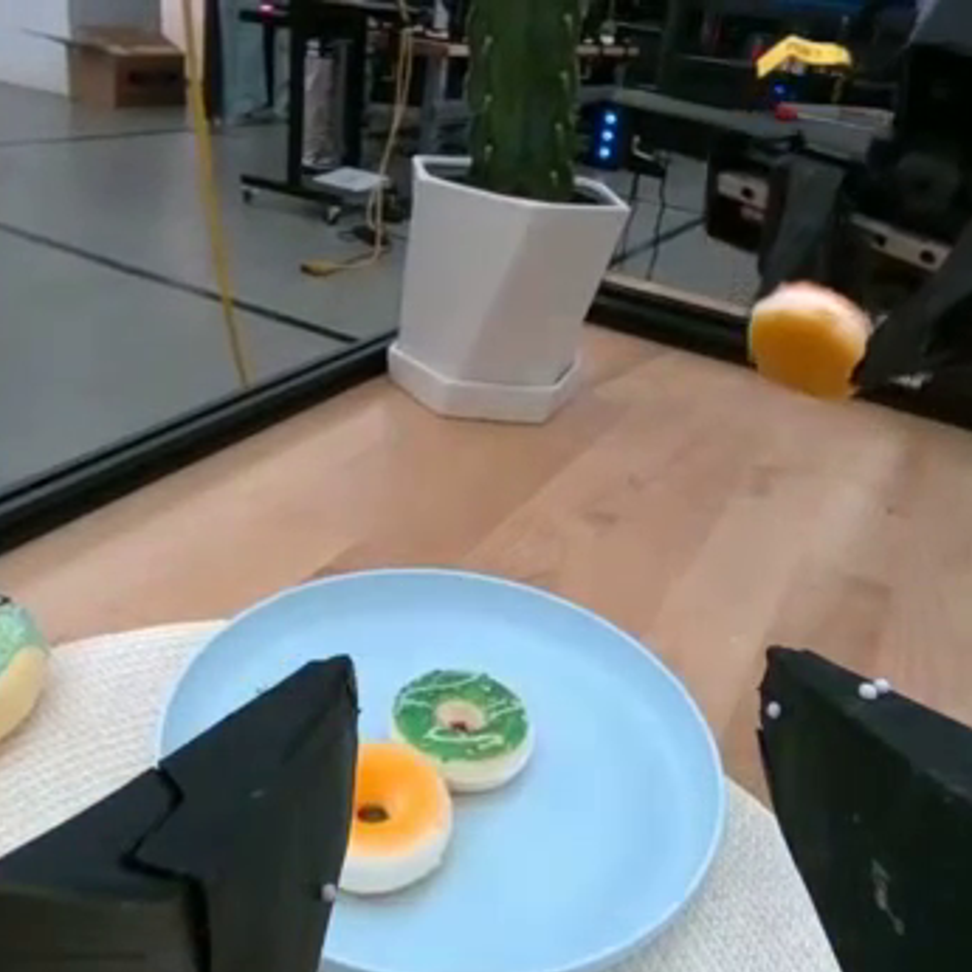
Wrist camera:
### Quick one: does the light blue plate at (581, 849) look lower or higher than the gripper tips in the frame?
lower

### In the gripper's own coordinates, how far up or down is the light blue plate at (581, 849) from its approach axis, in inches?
down by 5.8

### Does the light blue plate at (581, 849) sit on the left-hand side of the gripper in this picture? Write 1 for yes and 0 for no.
0

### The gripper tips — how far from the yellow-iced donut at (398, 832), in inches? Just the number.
7.1

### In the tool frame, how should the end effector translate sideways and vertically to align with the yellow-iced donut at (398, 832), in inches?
left by 1.2 and down by 5.0

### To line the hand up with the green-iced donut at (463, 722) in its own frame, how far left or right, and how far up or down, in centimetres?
left by 1.2 and down by 12.0

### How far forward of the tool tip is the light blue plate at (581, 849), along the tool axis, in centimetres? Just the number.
14.5

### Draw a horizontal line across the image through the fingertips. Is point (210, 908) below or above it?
below

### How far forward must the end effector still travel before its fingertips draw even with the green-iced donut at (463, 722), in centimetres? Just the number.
17.7

